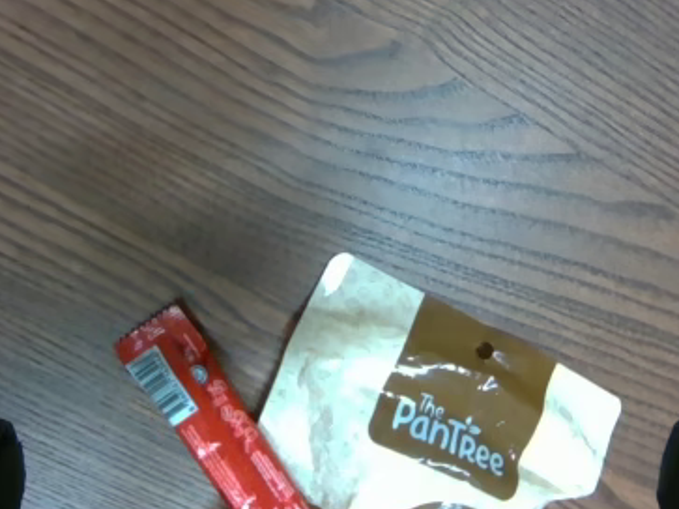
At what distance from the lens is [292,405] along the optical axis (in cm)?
25.7

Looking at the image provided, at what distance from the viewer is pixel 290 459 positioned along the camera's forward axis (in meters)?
0.260

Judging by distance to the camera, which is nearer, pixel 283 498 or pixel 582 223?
pixel 283 498

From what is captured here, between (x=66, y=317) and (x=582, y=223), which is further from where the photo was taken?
(x=582, y=223)

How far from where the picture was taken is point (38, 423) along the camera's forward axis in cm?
25.8

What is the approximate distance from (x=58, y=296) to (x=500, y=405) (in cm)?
19.2

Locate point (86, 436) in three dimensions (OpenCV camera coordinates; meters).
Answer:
(-0.109, 0.079, 0.261)

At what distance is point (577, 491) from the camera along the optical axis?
0.274 m

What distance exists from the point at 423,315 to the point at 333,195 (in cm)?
6.5

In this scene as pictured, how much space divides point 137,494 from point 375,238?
0.505ft

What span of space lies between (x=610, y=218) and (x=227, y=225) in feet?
0.561

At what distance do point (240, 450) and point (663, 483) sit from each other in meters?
0.190

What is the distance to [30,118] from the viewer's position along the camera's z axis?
0.239m

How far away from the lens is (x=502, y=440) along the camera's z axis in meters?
0.263

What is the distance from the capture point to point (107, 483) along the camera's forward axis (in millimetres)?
266

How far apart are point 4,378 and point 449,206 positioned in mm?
203

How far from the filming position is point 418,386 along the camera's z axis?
25.7 centimetres

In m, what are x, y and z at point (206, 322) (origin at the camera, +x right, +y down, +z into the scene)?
(-0.057, 0.029, 0.260)

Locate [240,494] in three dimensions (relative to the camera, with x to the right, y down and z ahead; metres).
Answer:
(-0.041, 0.099, 0.251)

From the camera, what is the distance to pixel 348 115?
9.99 inches
